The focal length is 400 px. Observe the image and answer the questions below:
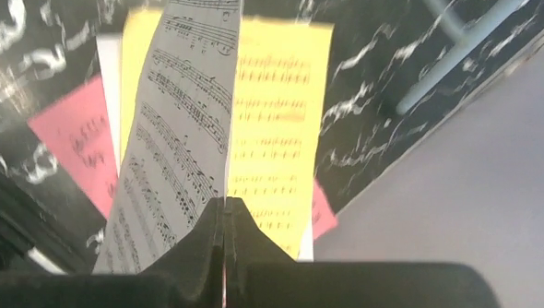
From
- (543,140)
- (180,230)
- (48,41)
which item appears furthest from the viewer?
(543,140)

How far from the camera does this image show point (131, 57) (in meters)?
0.35

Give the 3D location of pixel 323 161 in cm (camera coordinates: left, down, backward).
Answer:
(-5.8, 0.9, -47.3)

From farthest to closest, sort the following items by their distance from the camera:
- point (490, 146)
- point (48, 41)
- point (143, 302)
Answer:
point (490, 146) > point (48, 41) > point (143, 302)

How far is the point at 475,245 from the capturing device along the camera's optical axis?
42.5 cm

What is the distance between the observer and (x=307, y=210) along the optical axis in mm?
480

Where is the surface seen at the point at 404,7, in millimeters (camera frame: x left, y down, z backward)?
(-146, -163, -458)

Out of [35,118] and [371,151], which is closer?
[35,118]

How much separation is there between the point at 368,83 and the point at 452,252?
0.658ft

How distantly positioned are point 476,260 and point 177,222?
35.3 centimetres

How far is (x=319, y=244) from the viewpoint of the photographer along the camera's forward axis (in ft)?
1.66

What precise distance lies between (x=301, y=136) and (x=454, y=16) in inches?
9.32

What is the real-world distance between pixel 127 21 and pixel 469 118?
1.465 ft

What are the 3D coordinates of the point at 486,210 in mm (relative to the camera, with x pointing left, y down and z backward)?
(-227, 60, -449)

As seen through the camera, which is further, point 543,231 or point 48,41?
point 543,231

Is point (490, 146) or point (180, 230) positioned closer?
point (180, 230)

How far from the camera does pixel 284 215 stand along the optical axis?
46.9 centimetres

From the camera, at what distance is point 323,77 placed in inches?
17.29

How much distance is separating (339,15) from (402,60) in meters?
0.10

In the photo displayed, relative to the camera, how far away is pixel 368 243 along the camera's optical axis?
1.617 feet

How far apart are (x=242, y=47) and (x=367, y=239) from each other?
276 millimetres

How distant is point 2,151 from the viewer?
325 mm

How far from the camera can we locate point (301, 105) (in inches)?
17.24
